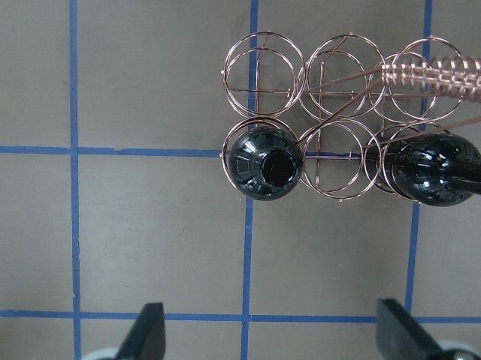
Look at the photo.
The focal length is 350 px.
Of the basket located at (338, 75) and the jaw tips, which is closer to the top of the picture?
the basket located at (338, 75)
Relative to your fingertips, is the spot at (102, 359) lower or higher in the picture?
lower
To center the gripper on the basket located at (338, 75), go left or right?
right
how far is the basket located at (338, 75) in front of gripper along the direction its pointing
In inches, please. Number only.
13.1
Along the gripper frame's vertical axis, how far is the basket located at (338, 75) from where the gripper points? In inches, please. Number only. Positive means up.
6.8
